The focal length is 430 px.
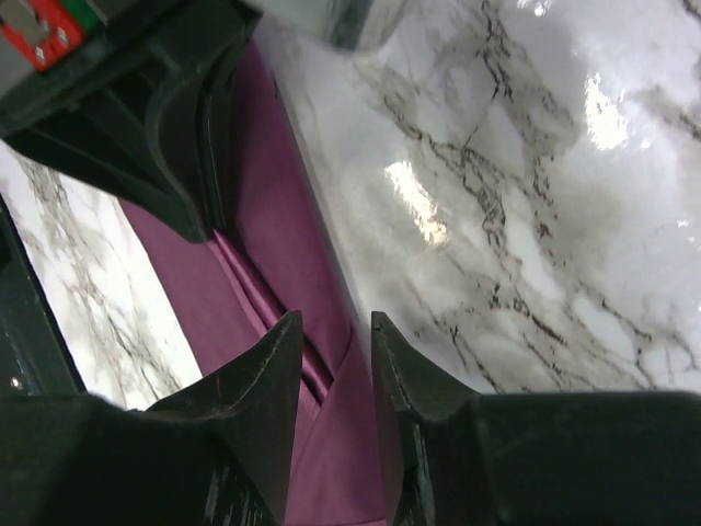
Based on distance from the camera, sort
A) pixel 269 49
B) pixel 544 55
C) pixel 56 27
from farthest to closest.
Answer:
pixel 269 49 > pixel 544 55 > pixel 56 27

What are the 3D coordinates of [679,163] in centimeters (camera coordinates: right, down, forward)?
(8.9, -2.8, 11.6)

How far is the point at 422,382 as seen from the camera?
3.37 inches

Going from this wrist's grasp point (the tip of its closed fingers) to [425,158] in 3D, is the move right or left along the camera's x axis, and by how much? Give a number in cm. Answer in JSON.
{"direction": "right", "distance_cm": 3.2}

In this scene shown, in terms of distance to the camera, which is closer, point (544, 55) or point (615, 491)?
point (615, 491)

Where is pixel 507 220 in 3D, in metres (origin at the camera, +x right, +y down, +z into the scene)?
(0.051, -0.015, 0.142)

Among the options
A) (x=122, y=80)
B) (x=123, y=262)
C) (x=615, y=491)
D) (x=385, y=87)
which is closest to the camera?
(x=615, y=491)

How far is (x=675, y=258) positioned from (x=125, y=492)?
5.51 inches

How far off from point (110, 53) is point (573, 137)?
0.12 m

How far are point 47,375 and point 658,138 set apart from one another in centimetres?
40.4

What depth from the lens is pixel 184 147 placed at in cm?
13.0

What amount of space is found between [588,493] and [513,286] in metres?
0.12

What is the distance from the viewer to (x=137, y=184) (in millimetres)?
158

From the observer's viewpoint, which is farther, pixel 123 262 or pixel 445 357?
pixel 123 262

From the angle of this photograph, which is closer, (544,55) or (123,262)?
(544,55)

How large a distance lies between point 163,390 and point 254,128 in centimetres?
16.9

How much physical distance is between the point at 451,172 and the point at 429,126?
1.8 cm

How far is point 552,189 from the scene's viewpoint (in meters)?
0.13

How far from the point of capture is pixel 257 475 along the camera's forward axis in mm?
76

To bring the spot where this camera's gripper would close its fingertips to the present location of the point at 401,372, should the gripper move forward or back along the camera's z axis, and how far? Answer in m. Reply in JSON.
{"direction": "back", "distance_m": 0.057}

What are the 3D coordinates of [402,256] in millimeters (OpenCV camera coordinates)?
(18, -3, 163)

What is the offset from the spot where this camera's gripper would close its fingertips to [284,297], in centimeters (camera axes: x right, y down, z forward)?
(-2.4, -0.6, 3.5)

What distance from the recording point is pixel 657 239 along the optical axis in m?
0.12

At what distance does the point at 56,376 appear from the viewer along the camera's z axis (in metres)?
0.32

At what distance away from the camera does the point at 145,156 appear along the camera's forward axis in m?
0.14

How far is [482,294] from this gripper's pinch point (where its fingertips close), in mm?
52

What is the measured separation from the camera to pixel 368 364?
0.580 feet
